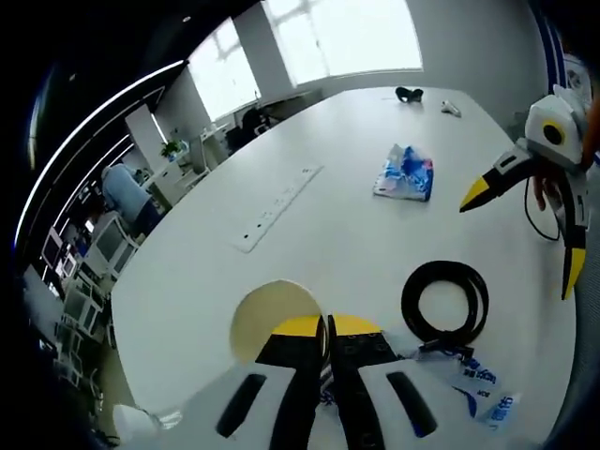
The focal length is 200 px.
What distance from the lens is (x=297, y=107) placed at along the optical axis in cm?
211.2

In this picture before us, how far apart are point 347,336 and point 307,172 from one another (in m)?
0.449

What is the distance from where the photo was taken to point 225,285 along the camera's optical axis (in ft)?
0.984

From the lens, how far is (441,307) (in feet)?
0.605

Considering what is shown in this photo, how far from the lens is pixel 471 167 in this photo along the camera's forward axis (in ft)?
1.092

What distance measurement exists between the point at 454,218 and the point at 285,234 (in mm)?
286

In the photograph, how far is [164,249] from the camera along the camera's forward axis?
1.504ft

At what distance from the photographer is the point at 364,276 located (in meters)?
0.247

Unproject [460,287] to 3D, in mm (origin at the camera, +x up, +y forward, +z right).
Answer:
(-69, 190, 172)

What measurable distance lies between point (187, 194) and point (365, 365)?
2.968 feet

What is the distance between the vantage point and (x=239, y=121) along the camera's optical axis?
2322mm

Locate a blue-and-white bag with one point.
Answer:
(406,173)

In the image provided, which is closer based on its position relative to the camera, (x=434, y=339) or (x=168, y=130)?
(x=434, y=339)

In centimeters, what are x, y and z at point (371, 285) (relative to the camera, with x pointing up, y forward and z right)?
(-6.8, 23.5, 6.5)

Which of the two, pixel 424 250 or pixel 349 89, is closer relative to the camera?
pixel 424 250

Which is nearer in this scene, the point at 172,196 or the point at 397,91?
the point at 397,91

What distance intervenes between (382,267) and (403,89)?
105.8 cm

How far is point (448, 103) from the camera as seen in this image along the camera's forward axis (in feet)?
1.906
